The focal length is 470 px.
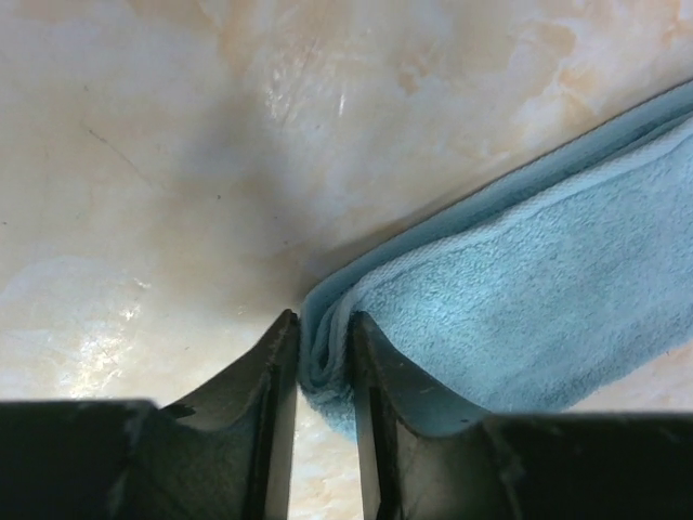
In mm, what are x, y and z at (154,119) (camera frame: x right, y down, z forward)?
(-43, -31, 102)

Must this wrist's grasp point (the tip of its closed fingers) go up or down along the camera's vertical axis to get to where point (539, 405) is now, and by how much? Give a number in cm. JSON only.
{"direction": "down", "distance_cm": 5.5}

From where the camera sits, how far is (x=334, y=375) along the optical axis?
6.07 inches

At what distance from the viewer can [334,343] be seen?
15.1 cm

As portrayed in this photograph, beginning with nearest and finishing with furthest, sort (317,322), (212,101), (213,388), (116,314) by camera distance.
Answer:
(213,388) → (212,101) → (116,314) → (317,322)

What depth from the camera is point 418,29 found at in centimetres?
11.3

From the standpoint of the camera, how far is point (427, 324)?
17.1 centimetres

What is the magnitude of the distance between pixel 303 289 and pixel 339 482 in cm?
15.2

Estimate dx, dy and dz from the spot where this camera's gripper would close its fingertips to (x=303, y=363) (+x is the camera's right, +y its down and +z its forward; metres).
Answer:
(-0.007, 0.014, 0.001)

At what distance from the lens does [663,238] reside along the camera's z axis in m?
0.19

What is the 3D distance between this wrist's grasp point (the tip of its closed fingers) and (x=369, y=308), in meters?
0.02

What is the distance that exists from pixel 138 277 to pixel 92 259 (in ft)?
0.04

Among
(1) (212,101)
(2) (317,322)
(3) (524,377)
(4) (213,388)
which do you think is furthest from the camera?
(3) (524,377)

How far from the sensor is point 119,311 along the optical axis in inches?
5.11

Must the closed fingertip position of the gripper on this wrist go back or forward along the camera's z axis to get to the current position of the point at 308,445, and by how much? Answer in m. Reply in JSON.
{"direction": "forward", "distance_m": 0.068}

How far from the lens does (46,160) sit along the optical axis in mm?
98

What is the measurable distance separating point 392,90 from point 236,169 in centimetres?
4.5

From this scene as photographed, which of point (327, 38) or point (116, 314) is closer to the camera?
point (327, 38)

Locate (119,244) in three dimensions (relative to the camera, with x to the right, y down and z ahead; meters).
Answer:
(-0.058, -0.004, 0.117)

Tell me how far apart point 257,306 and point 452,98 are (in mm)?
85

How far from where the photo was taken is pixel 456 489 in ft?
0.16

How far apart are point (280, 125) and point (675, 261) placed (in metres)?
0.18

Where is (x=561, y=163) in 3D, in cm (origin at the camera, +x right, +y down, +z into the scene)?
(7.0, -3.2, 15.6)

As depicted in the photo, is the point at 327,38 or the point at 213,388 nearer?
the point at 213,388

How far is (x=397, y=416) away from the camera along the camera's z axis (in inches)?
2.80

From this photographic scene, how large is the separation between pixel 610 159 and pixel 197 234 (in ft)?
0.44

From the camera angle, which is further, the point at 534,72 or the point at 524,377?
the point at 524,377
